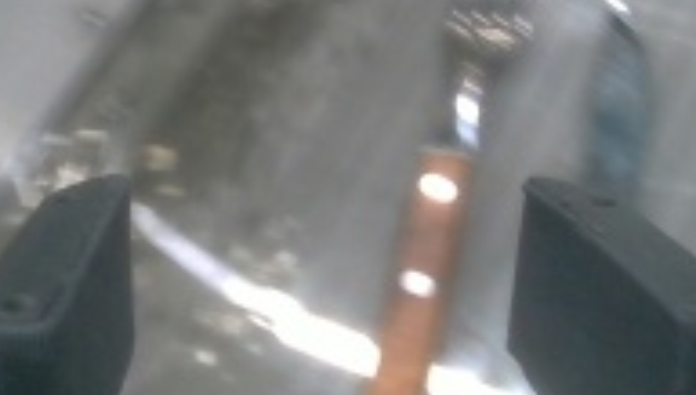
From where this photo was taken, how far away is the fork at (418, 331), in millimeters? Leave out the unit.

219

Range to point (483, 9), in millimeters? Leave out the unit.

272

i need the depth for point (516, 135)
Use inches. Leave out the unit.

9.8

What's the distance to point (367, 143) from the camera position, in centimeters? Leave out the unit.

25.2

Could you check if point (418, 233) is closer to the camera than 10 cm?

no

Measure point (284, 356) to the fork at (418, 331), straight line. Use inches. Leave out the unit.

1.5

